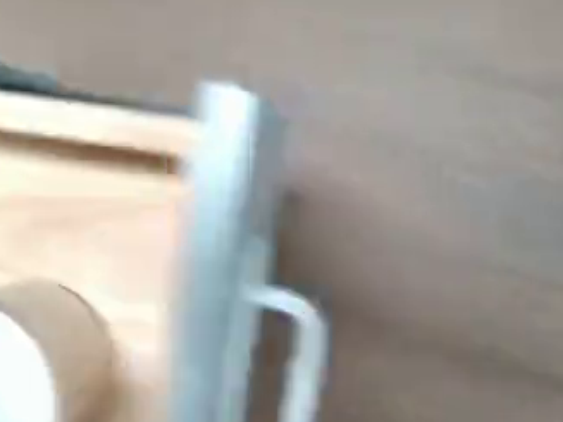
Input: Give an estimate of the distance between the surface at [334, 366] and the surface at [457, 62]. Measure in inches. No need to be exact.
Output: approximately 10 inches
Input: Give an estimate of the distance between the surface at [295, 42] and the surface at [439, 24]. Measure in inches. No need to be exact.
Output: approximately 4 inches
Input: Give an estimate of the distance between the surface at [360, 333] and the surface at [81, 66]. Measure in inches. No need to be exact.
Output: approximately 12 inches
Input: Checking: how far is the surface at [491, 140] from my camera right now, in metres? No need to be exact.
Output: approximately 0.50 metres
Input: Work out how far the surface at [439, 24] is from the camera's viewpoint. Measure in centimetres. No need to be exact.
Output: approximately 50 centimetres
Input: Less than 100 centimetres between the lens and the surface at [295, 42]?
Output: yes
